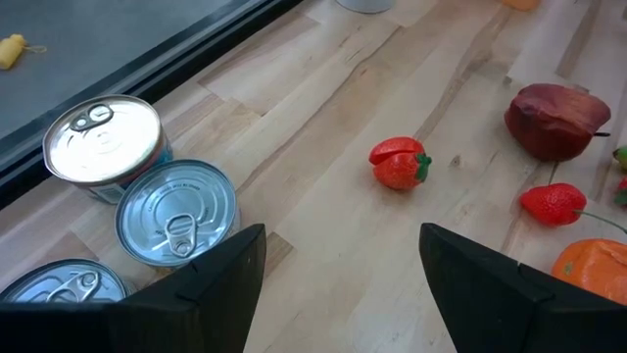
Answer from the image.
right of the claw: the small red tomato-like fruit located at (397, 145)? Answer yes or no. yes
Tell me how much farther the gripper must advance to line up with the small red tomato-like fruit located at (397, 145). About 163 mm, forward only.
